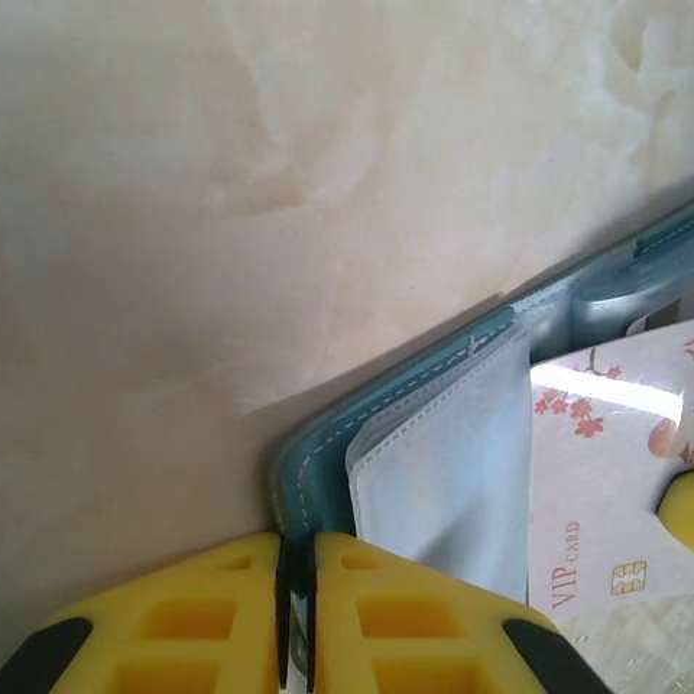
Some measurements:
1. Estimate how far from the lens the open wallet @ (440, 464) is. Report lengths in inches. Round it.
4
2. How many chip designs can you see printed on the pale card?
There is one chip design on the card.
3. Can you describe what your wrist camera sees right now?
My yellow gripper fingers are at the bottom of the view, close together at the corner of a teal wallet-like holder with clear plastic sleeves. A pale card with red flowers and a chip design lies at the right, on or in the holder. Everything rests on a glossy beige surface with a marbled look.
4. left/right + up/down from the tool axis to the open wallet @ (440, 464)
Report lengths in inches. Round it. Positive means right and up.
(1, 0)
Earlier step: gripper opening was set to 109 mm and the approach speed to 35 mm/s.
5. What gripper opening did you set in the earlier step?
109 mm
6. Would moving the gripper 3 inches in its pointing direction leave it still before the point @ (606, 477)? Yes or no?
No
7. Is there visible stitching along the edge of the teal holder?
Yes, there is.
